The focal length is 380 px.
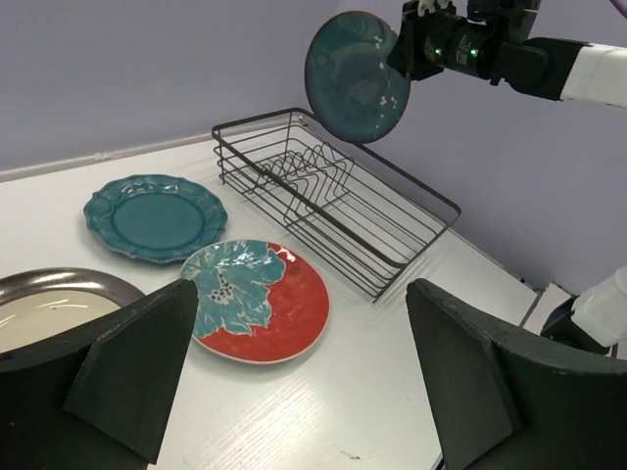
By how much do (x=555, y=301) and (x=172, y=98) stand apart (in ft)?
2.793

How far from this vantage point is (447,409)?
0.107 metres

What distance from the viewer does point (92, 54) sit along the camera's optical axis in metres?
0.590

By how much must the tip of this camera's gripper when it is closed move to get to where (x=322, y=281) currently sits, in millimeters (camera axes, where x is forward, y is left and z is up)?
(428, -15, -45)

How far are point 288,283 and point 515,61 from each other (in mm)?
399

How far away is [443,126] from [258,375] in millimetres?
648

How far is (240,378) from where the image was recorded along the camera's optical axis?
45.7 centimetres

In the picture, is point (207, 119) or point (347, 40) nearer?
point (347, 40)

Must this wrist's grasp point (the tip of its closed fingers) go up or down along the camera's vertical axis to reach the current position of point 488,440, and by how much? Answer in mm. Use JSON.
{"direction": "down", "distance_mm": 27}

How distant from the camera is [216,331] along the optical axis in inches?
18.83

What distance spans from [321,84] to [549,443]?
704 mm

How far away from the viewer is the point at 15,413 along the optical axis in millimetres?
61

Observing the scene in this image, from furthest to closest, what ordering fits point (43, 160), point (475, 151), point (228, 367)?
point (475, 151), point (43, 160), point (228, 367)

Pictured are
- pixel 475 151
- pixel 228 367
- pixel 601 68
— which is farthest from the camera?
pixel 475 151

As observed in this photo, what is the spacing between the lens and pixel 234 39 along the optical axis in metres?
0.757

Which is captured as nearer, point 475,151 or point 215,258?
point 215,258

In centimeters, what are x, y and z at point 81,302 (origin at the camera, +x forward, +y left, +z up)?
(45.9, 28.3, -7.4)

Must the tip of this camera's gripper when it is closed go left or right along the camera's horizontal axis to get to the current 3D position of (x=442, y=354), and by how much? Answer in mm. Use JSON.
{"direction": "right", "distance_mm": 42}

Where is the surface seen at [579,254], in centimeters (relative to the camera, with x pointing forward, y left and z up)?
(73.9, -51.2, -2.6)

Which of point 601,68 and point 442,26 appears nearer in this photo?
point 601,68

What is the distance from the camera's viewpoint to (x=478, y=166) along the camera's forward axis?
0.809 meters

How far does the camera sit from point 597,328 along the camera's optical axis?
1.506 feet

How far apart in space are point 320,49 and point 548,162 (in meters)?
0.472

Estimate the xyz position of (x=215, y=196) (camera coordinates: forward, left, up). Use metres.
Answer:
(0.656, 0.173, 0.076)

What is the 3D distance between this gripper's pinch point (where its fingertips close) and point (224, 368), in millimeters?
356

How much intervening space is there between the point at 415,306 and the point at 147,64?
0.703 metres

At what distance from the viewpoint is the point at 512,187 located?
77.8 centimetres
